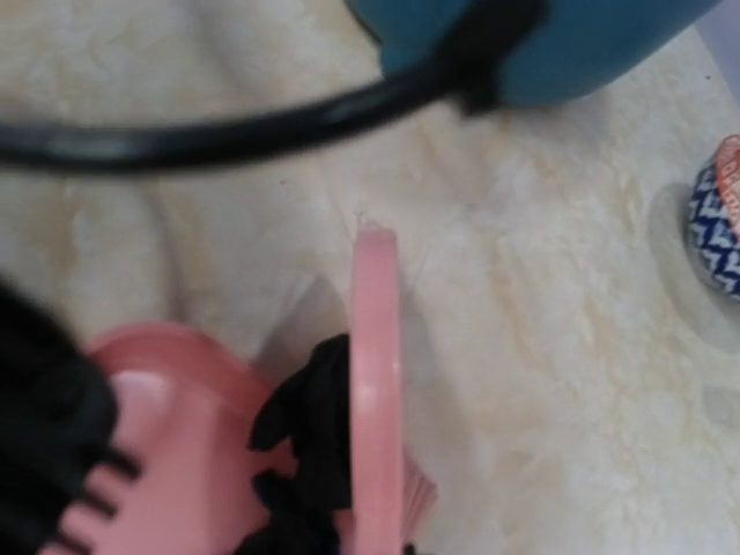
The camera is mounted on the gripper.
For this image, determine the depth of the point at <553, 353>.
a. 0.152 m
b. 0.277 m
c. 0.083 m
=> b
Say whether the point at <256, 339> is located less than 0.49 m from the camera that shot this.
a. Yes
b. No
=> a
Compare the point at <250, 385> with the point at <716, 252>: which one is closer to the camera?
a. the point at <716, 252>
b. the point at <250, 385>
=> b
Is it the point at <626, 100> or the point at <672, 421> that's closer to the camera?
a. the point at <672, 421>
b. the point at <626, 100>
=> a
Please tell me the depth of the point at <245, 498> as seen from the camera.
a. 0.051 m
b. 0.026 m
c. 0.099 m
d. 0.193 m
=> d
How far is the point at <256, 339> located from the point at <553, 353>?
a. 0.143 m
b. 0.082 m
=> a
